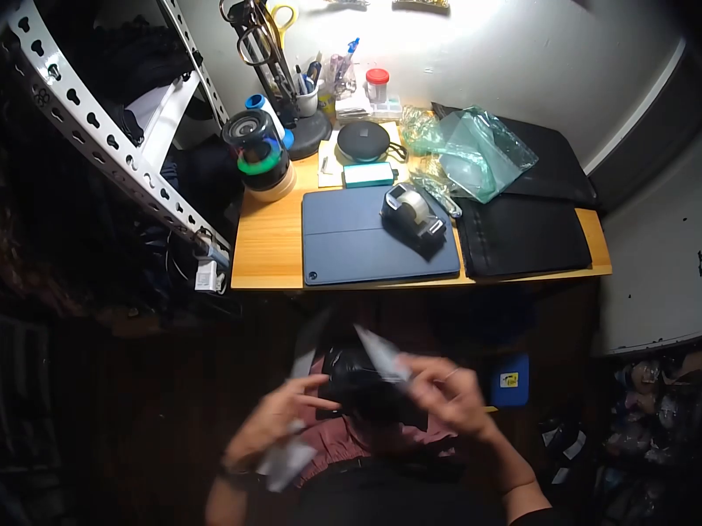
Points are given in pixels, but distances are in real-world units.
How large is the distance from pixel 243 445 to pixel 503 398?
628 millimetres

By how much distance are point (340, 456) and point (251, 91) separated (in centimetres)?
73.3

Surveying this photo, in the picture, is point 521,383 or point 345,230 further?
point 521,383

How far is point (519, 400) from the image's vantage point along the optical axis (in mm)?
515

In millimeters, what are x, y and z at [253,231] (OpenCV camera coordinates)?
(-165, -53, 434)

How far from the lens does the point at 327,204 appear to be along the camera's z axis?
435 millimetres

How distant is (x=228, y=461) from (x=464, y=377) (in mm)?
292

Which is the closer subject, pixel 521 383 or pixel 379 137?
pixel 379 137

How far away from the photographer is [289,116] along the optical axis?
0.44 meters

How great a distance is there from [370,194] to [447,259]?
0.541 ft

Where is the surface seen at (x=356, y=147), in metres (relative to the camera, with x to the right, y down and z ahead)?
(0.011, -0.203, 0.443)

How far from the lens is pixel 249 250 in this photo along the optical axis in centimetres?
42.2

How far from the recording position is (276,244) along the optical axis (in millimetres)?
421

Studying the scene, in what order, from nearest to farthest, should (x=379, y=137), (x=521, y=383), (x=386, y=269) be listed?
1. (x=386, y=269)
2. (x=379, y=137)
3. (x=521, y=383)

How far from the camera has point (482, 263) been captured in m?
0.39

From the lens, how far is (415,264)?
396 mm

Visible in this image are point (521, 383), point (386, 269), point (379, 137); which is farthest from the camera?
point (521, 383)

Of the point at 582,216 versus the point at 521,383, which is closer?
the point at 582,216

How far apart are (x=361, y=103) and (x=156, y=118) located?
1.202 ft

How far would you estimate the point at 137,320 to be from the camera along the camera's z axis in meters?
0.75

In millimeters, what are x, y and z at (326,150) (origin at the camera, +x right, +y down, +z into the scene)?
(-45, -214, 479)

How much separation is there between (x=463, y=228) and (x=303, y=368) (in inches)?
15.05

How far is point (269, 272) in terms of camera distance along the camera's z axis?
0.41 metres
